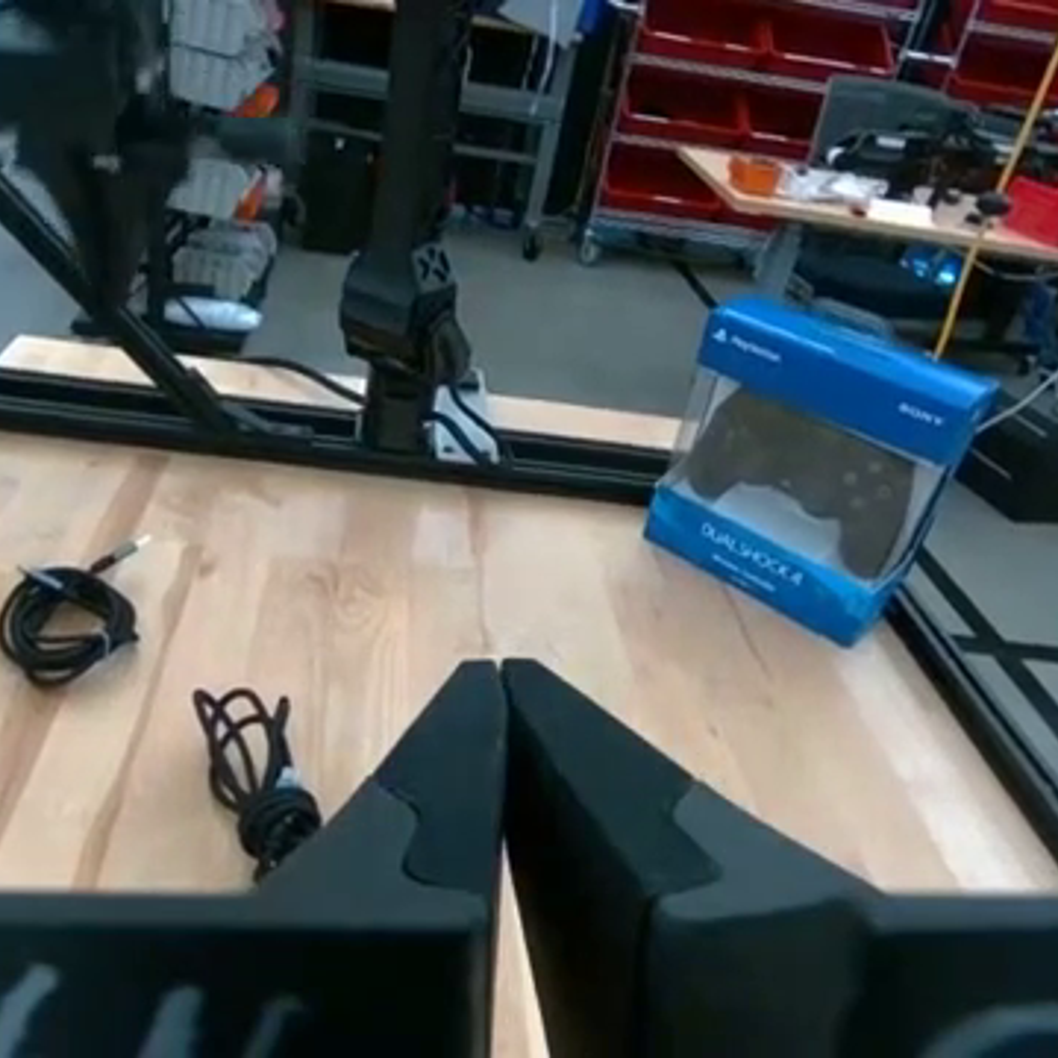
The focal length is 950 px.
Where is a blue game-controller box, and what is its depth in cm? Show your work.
Location: (830, 421)
Edges: (739, 585), (865, 333)
Size in pixels = √((865 − 739)² + (585 − 333)²) = 282 px
Real size ≈ 19.0 cm
Distance from the camera = focal length × real size / size in pixels = 950 × 19.0 / 282 = 64.0 cm
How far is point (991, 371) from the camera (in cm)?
346.5
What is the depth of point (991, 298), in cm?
351.5
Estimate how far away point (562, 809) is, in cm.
7.4
